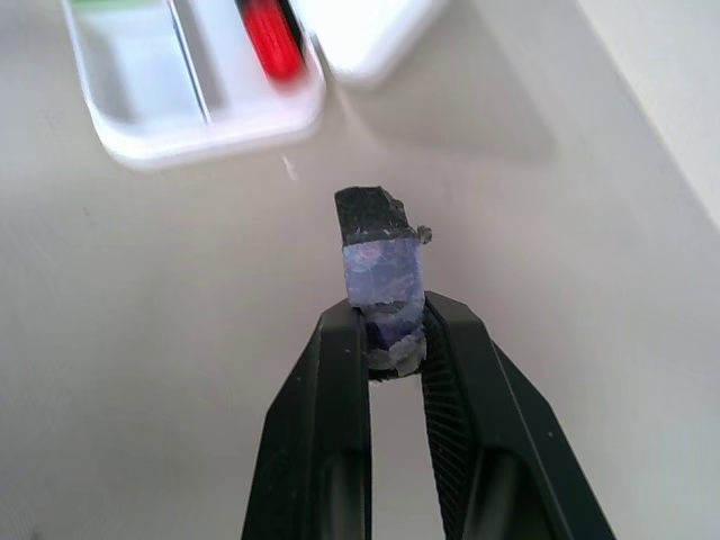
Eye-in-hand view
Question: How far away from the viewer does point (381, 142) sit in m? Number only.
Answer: 0.187

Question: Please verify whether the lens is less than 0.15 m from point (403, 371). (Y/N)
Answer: Y.

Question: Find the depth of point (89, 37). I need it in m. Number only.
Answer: 0.185

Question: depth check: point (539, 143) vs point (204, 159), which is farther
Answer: point (539, 143)

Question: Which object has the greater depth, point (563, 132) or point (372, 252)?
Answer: point (563, 132)

